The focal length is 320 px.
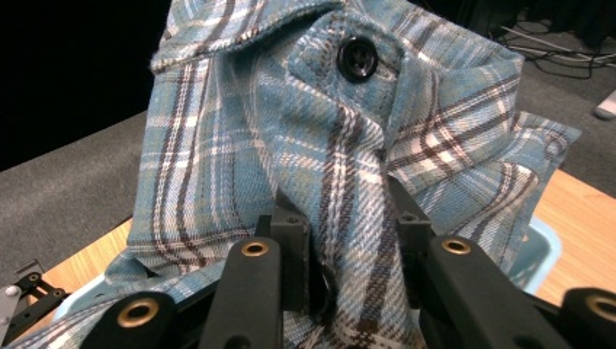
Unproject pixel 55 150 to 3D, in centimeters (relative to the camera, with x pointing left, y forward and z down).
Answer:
(106.6, 132.8, -10.1)

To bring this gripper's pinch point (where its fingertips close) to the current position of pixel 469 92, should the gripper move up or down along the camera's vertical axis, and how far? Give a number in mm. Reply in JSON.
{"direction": "up", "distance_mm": 45}

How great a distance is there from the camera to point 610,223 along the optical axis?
0.315m

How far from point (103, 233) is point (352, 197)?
124.7cm

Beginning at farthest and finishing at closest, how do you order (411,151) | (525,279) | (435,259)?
(525,279)
(411,151)
(435,259)

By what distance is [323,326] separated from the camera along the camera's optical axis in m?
0.081

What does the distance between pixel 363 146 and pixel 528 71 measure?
5.986 ft

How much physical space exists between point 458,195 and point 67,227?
1342 mm

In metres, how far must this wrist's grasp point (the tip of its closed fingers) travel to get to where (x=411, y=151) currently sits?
0.036

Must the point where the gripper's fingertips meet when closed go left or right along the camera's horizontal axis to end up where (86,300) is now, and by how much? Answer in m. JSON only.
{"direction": "left", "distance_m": 0.162}

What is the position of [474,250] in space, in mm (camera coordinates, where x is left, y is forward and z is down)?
(-36, 69, 17)

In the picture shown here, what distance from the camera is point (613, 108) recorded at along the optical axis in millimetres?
1270

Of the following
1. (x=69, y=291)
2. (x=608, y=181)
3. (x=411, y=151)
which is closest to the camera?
(x=411, y=151)

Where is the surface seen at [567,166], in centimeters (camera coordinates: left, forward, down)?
(-96.0, 115.7, -2.9)

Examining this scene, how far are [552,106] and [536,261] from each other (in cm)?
147.9

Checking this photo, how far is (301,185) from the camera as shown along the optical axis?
81 millimetres

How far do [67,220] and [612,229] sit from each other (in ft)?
4.652

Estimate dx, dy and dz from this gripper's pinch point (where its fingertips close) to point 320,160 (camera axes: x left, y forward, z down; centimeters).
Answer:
(0.6, -3.1, -1.0)

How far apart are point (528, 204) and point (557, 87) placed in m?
1.702

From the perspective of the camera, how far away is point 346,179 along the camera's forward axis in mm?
80

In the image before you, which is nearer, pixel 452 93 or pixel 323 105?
pixel 323 105

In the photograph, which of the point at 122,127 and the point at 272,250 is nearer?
the point at 272,250

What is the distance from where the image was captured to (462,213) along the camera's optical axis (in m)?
0.123

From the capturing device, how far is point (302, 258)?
7.6cm

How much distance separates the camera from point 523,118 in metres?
0.163

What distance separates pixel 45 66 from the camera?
106.0 cm

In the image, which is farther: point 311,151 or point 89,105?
point 89,105
